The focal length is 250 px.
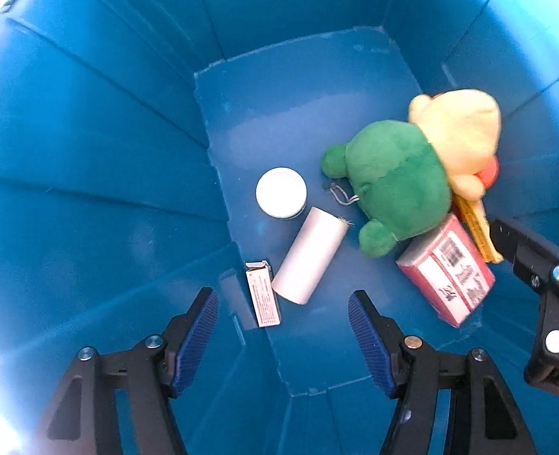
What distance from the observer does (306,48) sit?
10.00 inches

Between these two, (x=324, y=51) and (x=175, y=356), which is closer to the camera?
(x=175, y=356)

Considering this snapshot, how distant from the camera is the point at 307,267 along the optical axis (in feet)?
0.725

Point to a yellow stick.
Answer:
[476,226]

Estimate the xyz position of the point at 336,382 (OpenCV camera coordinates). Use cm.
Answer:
(7.1, 19.2, 25.7)

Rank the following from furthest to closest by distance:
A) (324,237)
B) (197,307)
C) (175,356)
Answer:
(324,237) → (197,307) → (175,356)

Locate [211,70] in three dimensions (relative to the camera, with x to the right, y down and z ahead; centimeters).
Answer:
(-9.2, -21.1, 27.6)

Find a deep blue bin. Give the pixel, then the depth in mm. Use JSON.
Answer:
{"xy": [302, 97], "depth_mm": 257}

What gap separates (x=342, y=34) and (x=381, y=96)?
108mm

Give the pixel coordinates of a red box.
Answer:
[447,274]

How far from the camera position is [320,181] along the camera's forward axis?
25.5 cm

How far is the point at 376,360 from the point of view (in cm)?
7.3

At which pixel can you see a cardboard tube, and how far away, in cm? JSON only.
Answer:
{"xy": [310, 257], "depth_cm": 22.0}

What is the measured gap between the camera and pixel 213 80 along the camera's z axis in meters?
0.275

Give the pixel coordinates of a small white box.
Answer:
(264,299)

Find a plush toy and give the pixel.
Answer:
(402, 182)

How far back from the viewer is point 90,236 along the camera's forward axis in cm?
9.6

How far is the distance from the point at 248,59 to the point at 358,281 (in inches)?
11.98

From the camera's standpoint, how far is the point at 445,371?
57mm

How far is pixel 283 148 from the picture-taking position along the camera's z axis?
26.2 centimetres

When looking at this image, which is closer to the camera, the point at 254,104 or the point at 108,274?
the point at 108,274

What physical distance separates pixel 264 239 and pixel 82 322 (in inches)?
8.14

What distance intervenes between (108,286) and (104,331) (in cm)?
2.3
